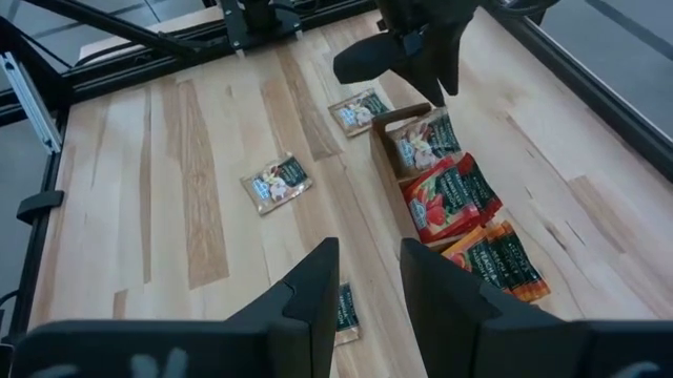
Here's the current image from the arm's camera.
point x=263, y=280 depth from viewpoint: 37.1 cm.
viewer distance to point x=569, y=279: 33.1 cm.
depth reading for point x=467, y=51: 52.1 cm.
